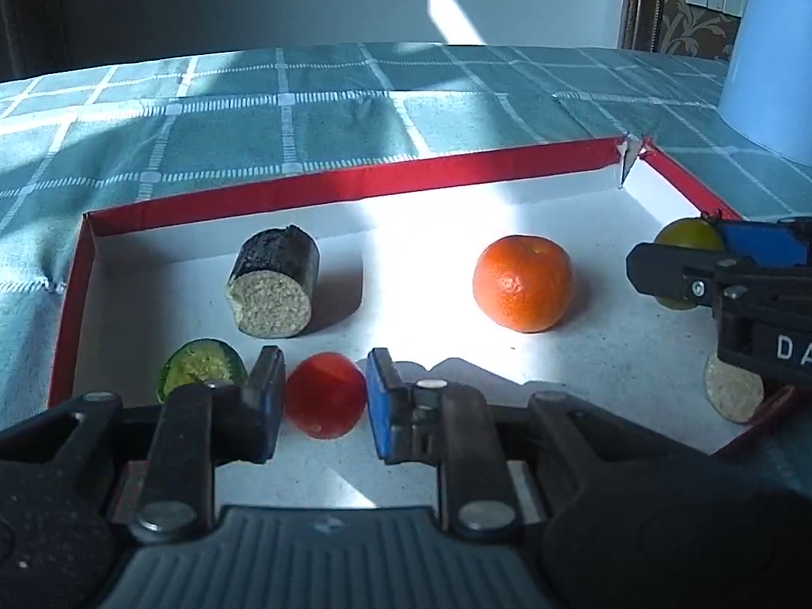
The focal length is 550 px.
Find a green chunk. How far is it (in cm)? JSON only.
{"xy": [206, 358], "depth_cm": 17.1}
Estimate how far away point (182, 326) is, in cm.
22.4
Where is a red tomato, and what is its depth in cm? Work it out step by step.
Position in the image: (325, 388)
Opposite edges: (296, 425), (355, 366)
Apparent size = √((355 - 296)² + (425 - 366)²) = 83 px
Physical size ≈ 2.3 cm
Distance = focal length · physical size / apparent size = 550 · 2.3 / 83 = 15.2 cm
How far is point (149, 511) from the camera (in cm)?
6.0
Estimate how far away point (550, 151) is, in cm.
29.1
